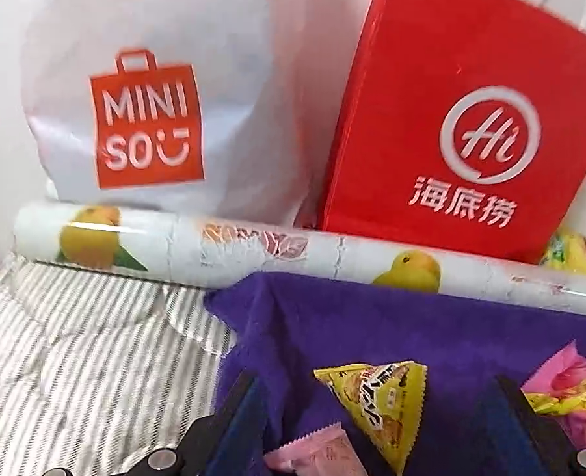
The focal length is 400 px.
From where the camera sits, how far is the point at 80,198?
0.965 ft

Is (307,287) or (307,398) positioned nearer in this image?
(307,398)

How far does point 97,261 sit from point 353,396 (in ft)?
0.71

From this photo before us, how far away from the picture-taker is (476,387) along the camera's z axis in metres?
0.26

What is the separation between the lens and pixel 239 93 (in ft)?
0.84

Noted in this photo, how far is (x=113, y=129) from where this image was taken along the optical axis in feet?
0.90

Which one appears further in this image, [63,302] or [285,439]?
[63,302]

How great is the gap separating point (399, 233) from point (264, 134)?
14.7 cm

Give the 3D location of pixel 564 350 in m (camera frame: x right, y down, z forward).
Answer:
(0.215, 0.089, 0.257)

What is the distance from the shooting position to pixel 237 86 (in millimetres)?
254

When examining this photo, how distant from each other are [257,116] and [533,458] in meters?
0.26

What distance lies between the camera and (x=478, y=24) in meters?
0.24

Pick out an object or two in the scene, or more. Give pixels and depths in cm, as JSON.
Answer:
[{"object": "yellow triangular snack", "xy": [383, 400], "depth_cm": 19.4}, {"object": "pink-and-yellow packet", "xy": [572, 394], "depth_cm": 20.4}, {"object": "white MINISO bag", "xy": [155, 52], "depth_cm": 23.8}, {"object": "purple towel", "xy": [318, 332], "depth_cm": 27.4}, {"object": "fruit-printed roll", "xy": [318, 254], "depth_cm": 28.7}, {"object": "red paper bag", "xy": [474, 137], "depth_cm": 28.6}]

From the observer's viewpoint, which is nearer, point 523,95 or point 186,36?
point 186,36

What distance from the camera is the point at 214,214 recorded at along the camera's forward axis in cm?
30.3

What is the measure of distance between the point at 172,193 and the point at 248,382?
0.21 meters

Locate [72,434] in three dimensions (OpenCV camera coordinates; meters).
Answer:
(-0.140, 0.110, 0.193)

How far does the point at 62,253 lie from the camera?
0.926 feet
